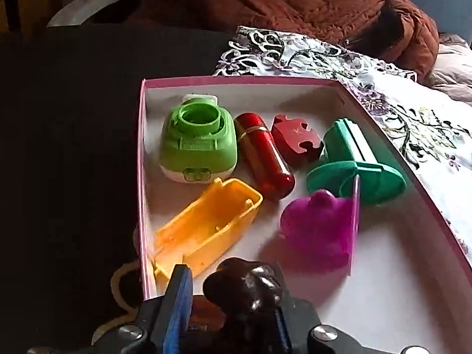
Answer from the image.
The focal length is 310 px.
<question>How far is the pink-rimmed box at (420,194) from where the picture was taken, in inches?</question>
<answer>Estimated at 7.3in.</answer>
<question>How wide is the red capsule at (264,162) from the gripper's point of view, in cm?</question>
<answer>Probably around 2.1cm.</answer>
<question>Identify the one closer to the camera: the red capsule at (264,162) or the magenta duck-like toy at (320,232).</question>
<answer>Should be the magenta duck-like toy.</answer>
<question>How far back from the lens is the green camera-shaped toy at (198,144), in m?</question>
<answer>Looks like 0.179m.</answer>
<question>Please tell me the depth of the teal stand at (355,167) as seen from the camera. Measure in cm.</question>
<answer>Somewhere near 17.8cm.</answer>
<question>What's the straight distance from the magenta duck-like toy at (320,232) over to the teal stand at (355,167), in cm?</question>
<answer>About 5.2cm.</answer>
